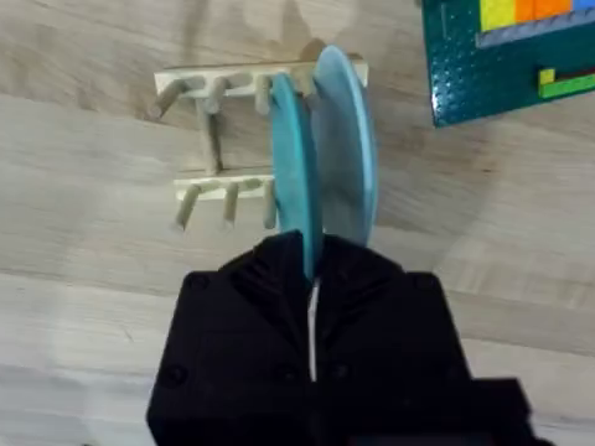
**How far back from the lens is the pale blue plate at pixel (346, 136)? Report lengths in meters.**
0.209 m

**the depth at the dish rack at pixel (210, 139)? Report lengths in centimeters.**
28.9 cm

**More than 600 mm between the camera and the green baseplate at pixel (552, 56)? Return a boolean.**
false

